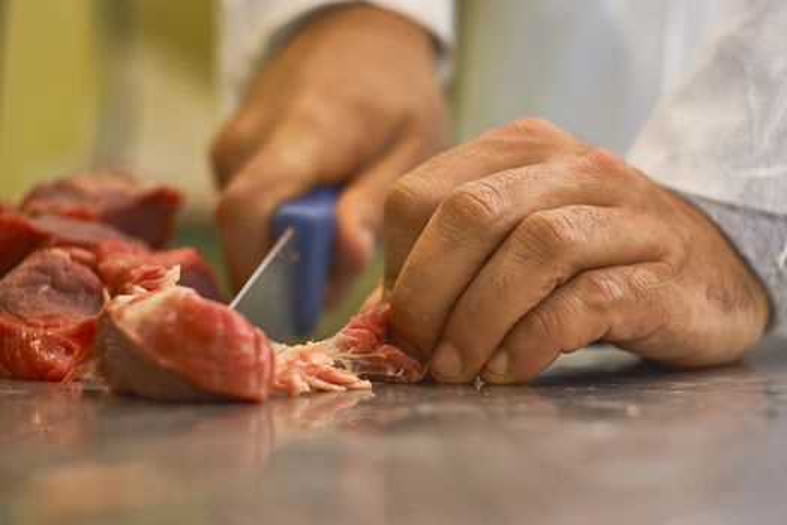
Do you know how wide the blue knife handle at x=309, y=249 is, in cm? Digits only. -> 2.5
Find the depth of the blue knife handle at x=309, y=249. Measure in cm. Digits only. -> 78.8
